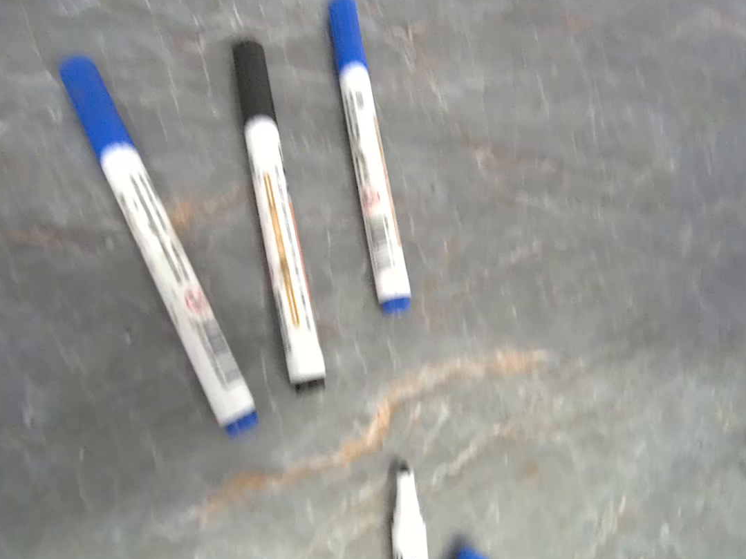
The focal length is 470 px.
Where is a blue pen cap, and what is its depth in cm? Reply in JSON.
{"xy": [78, 70], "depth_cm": 16.6}
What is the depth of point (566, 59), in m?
0.278
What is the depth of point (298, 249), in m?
0.184
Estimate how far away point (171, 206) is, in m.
0.181
